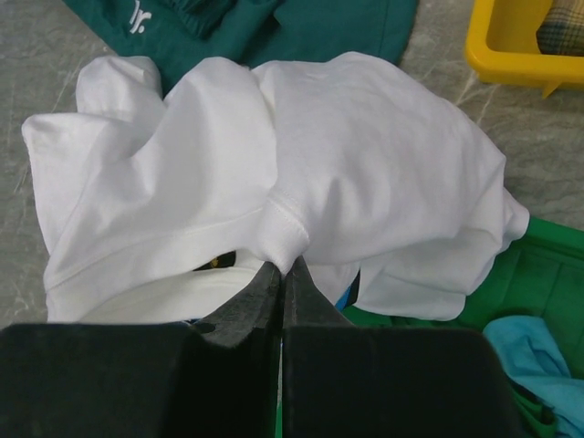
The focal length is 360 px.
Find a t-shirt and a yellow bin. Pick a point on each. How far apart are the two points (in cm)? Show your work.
T-shirt: at (365, 164), depth ≈ 15.5 cm
Yellow bin: at (511, 55), depth ≈ 22.3 cm
Gap in the image plane ≈ 13.2 cm
Depth gap = 22.3 - 15.5 = 6.8 cm
Distance = √(gap in the image plane² + depth gap²) = √(13.2² + 6.8²) = 14.8 cm
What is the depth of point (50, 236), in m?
0.245
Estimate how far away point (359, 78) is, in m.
0.188
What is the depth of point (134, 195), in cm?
20.4
